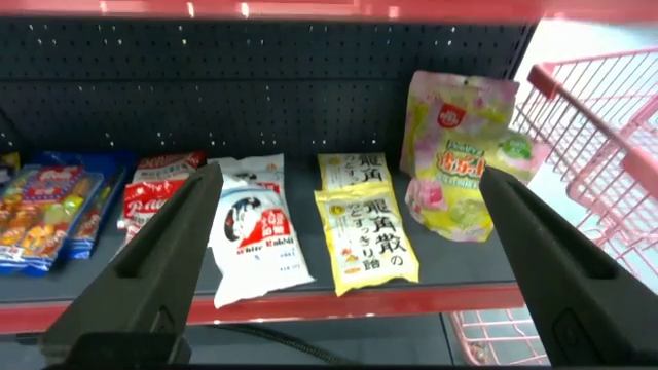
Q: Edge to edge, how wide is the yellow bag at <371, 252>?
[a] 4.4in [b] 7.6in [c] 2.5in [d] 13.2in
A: [a] 4.4in
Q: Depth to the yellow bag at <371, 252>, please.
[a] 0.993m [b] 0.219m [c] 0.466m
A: [c] 0.466m
